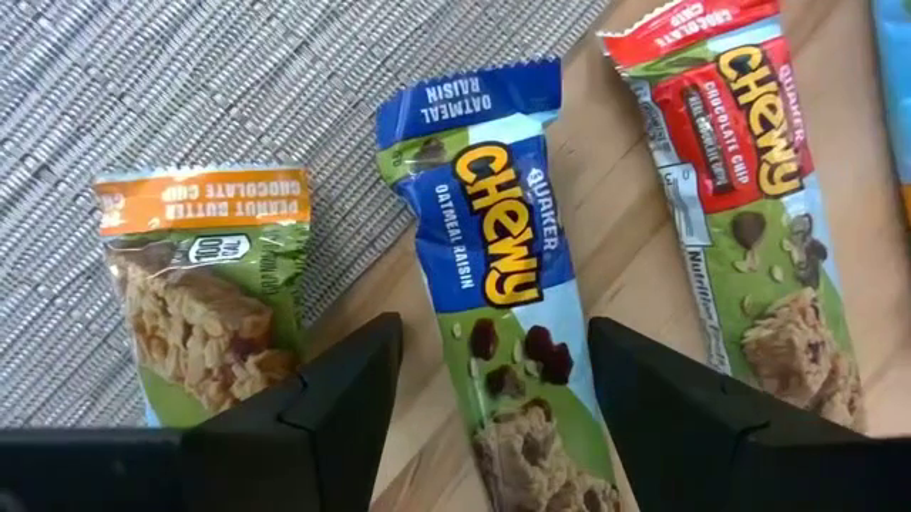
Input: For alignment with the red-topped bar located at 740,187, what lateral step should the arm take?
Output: 4.7 centimetres to the right, more or less.
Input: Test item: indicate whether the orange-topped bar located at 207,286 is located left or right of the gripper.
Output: Left, as far as I can tell.
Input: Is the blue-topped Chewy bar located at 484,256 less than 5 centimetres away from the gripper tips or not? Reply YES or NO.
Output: YES
